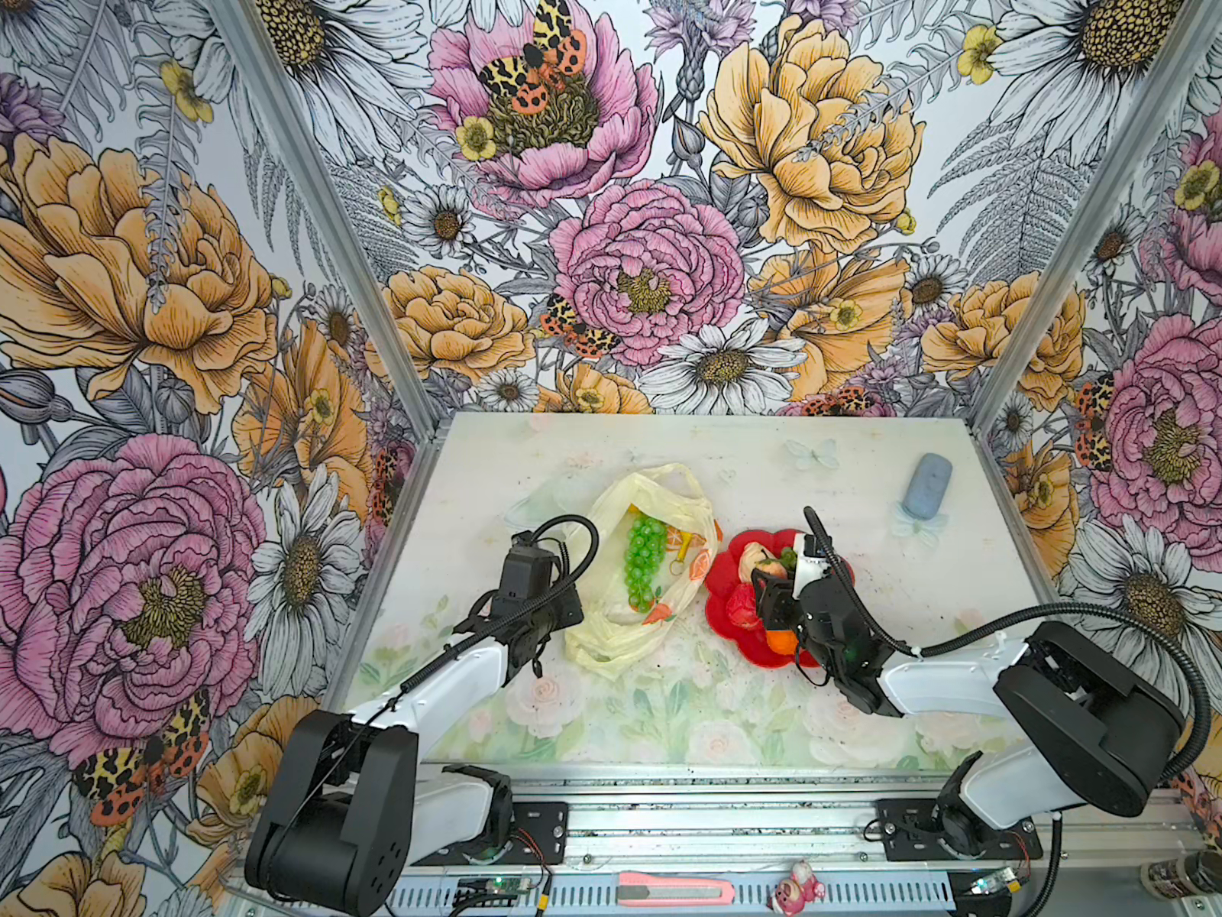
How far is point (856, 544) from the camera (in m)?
1.057
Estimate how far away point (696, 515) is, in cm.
98.2
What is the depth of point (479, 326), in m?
1.105
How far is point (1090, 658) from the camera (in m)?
0.488
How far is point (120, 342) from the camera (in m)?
0.585
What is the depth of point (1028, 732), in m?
0.483
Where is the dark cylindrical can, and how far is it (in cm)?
(1197, 873), 64.3 cm
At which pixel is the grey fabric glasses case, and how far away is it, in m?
(925, 494), 1.087 m
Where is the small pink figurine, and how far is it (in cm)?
(792, 895), 69.0 cm
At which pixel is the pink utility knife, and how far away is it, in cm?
(633, 889), 70.7 cm
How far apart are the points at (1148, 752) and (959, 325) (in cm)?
84.5
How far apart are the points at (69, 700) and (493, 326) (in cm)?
77.6
